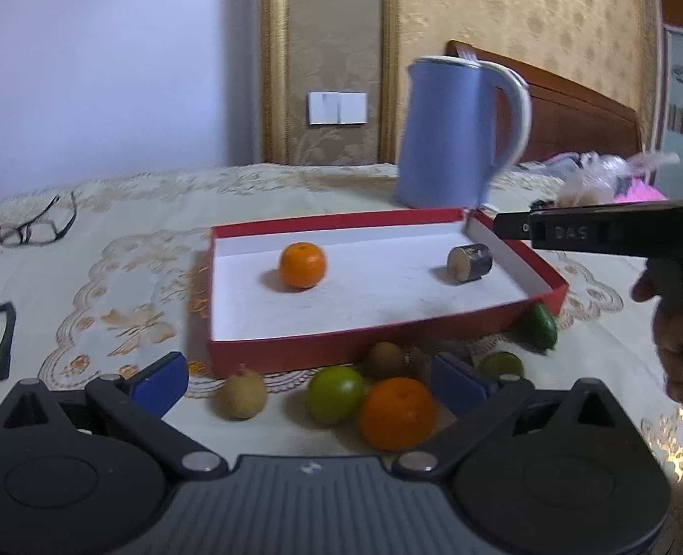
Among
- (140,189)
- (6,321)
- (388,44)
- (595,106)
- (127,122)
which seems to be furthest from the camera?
(595,106)

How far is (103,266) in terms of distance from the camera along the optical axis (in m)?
0.35

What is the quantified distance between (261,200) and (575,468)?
1.781 feet

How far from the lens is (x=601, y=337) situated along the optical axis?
292 mm

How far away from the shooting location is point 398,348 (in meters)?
0.25

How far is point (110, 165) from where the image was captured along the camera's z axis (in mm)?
842

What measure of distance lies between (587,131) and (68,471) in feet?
6.58

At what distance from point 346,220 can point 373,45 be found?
783mm

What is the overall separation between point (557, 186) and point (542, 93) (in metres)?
0.77

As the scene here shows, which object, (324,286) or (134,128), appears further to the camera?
(134,128)

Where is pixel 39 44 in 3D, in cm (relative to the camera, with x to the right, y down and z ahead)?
(-78.7, -61.9, 58.2)

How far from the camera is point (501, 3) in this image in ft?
3.43

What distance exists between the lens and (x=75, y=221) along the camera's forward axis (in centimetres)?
45.6

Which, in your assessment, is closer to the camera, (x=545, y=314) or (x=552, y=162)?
(x=545, y=314)

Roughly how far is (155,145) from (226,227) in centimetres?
70.1

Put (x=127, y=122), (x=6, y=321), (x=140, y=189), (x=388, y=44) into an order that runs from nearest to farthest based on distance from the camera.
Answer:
(x=6, y=321)
(x=140, y=189)
(x=127, y=122)
(x=388, y=44)

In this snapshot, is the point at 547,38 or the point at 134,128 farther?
the point at 547,38

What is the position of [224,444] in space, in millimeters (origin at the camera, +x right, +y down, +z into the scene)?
(-67, 99, 193)

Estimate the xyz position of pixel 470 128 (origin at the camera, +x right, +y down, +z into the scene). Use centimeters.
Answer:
(18.7, -20.8, 47.4)

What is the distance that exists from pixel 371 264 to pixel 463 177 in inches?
8.99

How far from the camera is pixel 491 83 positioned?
444 mm

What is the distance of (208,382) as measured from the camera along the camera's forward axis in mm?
235

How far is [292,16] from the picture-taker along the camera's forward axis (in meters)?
0.78
